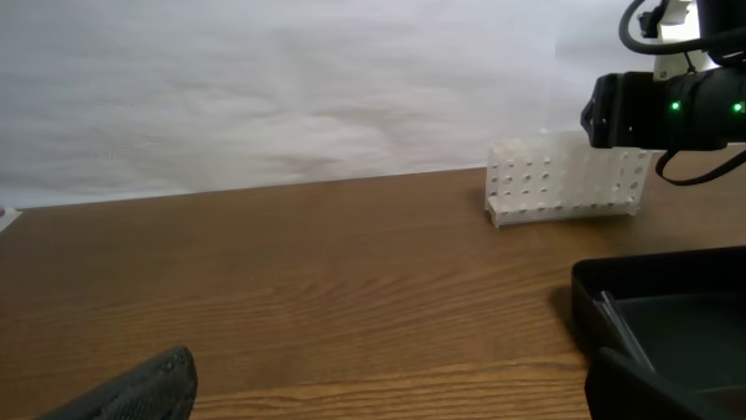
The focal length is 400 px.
- claw tip to the black tray at (703,304) distance: 14.7 inches
